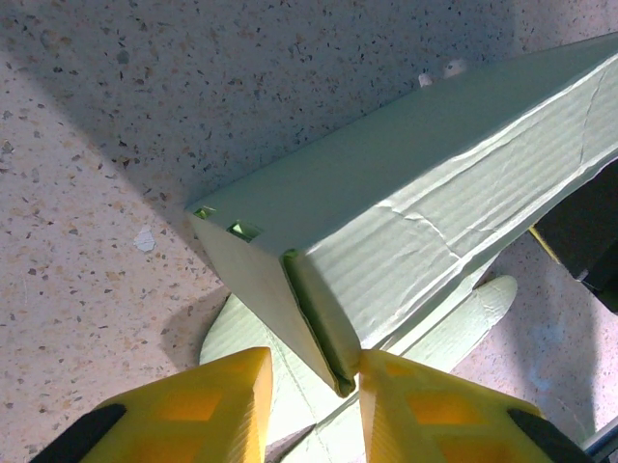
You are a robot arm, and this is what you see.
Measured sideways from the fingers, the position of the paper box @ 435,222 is 30 millimetres to the right.
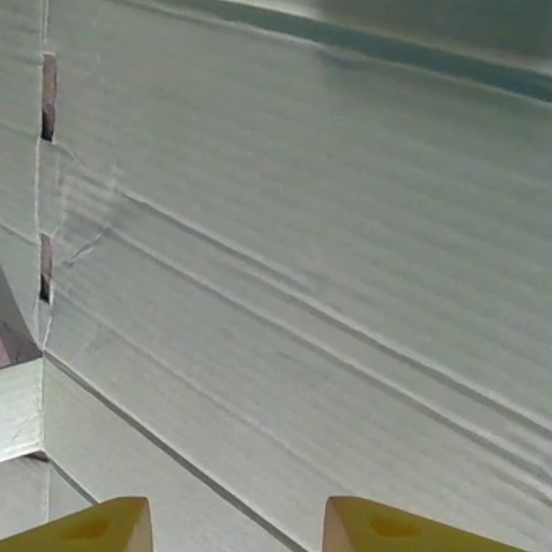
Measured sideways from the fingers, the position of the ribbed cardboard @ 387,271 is 25 millimetres to the right.
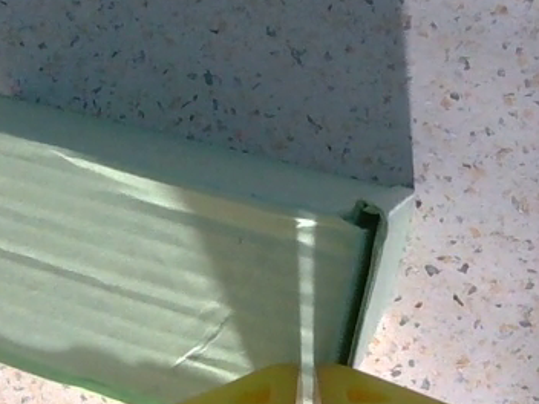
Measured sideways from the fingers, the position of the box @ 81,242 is 36 millimetres to the left.
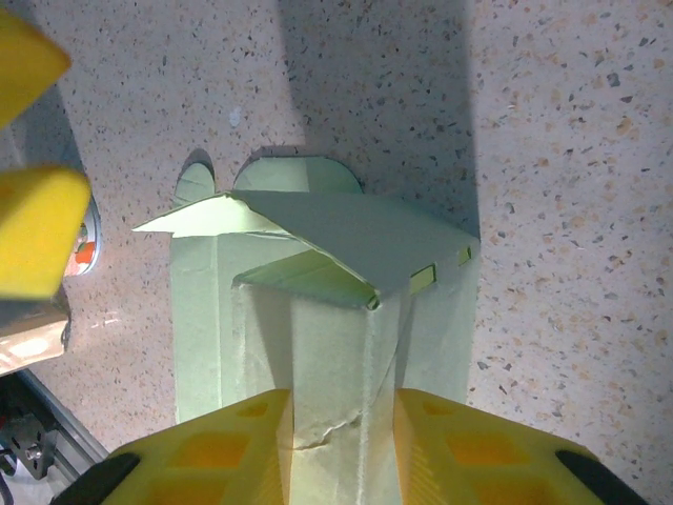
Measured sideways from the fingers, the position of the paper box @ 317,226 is 7 millimetres to the left.
